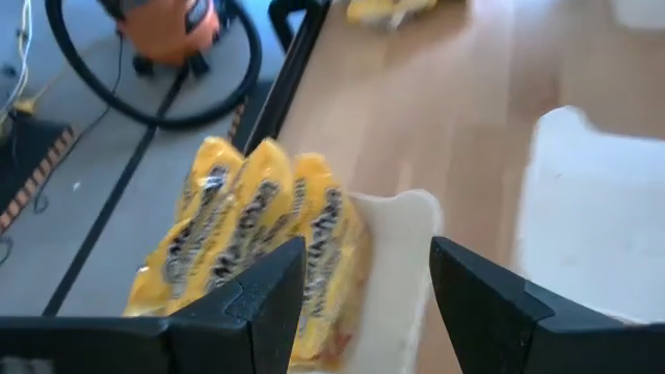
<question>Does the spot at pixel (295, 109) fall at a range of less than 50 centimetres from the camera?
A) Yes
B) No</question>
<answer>A) Yes</answer>
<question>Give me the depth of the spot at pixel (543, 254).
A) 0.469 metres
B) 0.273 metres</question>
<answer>B) 0.273 metres</answer>
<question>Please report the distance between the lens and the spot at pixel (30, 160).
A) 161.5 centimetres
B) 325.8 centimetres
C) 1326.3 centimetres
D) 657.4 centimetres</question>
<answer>A) 161.5 centimetres</answer>
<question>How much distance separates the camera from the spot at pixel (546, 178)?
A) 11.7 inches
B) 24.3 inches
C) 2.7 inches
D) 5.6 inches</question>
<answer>A) 11.7 inches</answer>
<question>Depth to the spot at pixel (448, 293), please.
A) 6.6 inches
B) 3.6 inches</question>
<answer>B) 3.6 inches</answer>
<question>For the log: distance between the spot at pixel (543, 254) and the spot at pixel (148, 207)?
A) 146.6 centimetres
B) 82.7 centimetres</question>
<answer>A) 146.6 centimetres</answer>
